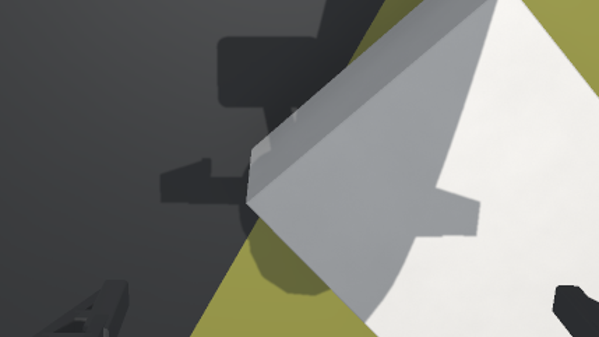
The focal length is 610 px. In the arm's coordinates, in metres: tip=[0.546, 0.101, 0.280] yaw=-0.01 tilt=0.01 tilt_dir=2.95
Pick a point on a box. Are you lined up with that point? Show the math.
Box: pixel (481, 204)
Spot straight below the gripper: (297, 73)
Gap right in the picture ≈ 0.092 m
Gap up in the picture ≈ -0.049 m
Picture right, in the arm's axes = (cos(yaw), sin(yaw)) = (cos(-0.01), sin(-0.01)) = (1.000, -0.010)
Picture up, in the arm's axes = (-sin(yaw), cos(yaw)) = (0.010, 1.000)
Move = gap right * picture right + gap up * picture up = 0.092 * (1.000, -0.010) + (-0.049) * (0.010, 1.000) = (0.092, -0.050) m
New position = tip + move = (0.546, 0.101) + (0.092, -0.050) = (0.638, 0.051) m
Distance to move = sqrt(0.092^2 + (-0.050)^2) = 0.105 m
Lined up (within 0.02 m)? 0.105 >= 0.02, so no
